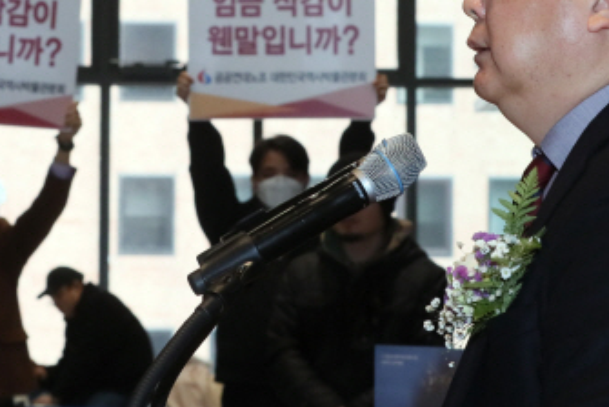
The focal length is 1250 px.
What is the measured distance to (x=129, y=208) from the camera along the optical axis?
286 inches

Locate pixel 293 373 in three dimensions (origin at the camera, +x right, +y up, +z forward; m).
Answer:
(-0.03, -0.53, 3.90)

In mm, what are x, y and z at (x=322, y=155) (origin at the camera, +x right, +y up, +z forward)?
(103, 276, 7150)

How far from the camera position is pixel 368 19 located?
5013mm

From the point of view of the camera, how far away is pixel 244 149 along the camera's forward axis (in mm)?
7250

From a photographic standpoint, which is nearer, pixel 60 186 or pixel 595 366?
pixel 595 366

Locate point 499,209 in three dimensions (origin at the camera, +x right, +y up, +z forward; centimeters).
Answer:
(22, -1, 145)

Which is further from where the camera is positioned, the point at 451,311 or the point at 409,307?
the point at 409,307

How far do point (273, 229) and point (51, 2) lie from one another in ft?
12.5

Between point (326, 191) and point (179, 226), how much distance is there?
6043 mm

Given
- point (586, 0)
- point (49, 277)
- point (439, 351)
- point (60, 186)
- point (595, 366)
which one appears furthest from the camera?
point (49, 277)

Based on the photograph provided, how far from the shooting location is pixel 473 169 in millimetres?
7258

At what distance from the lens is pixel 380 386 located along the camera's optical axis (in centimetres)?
352

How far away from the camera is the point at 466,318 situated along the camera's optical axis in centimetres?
138

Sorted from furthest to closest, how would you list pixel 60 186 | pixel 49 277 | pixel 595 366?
pixel 49 277
pixel 60 186
pixel 595 366

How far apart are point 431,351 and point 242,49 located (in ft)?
6.32

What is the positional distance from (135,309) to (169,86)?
1325 mm

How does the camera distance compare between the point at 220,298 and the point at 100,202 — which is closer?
the point at 220,298

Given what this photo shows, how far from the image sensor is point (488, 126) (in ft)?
23.9

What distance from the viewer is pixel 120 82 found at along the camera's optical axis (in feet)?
23.8

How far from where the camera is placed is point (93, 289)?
230 inches

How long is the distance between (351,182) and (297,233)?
0.26 ft

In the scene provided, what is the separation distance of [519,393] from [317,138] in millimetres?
5903
